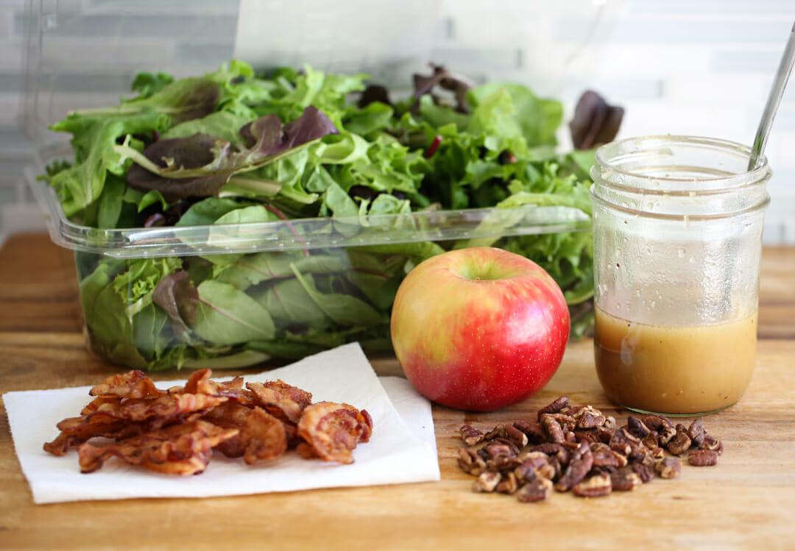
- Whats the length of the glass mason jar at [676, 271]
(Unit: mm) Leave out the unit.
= 119
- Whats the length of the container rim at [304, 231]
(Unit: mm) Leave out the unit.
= 251
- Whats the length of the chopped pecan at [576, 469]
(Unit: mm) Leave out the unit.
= 20
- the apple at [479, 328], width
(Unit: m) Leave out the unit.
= 0.077
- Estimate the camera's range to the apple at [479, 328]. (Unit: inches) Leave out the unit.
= 20.7
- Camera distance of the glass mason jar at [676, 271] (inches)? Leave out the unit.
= 20.7
